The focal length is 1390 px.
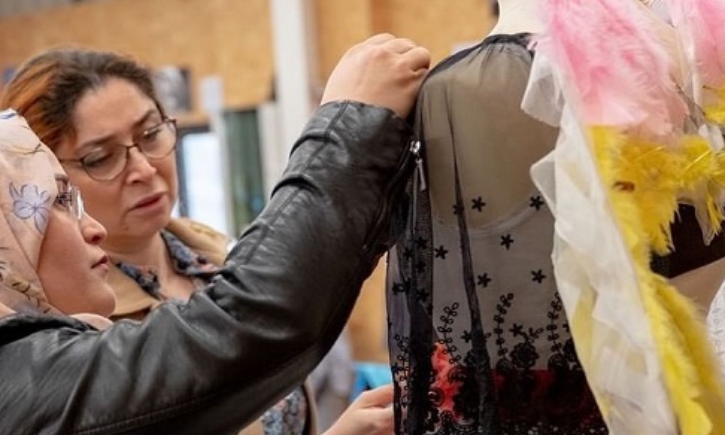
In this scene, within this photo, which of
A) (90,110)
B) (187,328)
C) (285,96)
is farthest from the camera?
(285,96)

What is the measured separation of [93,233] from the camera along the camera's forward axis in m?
1.48

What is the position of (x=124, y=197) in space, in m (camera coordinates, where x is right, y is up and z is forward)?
(-0.35, 0.03, 2.02)

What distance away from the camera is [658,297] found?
122 centimetres

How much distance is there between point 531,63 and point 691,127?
0.60ft

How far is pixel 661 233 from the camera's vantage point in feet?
4.15

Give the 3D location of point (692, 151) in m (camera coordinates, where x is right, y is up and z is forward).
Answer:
(0.32, 0.06, 1.36)

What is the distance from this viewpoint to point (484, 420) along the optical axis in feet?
4.64

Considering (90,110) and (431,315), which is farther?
(90,110)

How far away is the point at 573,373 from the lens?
1.40 metres

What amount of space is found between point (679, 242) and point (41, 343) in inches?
25.0

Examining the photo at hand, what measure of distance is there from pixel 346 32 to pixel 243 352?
606cm

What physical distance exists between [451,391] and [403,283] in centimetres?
12

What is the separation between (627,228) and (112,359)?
0.46 metres

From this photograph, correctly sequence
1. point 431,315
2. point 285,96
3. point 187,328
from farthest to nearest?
point 285,96 → point 431,315 → point 187,328

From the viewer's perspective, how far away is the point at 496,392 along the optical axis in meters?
1.41

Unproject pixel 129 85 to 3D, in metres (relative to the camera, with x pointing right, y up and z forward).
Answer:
(-0.35, 0.20, 2.09)

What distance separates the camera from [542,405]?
1.41m

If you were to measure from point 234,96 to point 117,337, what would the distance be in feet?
21.5

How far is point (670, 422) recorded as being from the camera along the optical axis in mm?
1170

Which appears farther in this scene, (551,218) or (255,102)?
(255,102)

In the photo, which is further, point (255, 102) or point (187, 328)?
point (255, 102)

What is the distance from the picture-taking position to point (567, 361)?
140cm
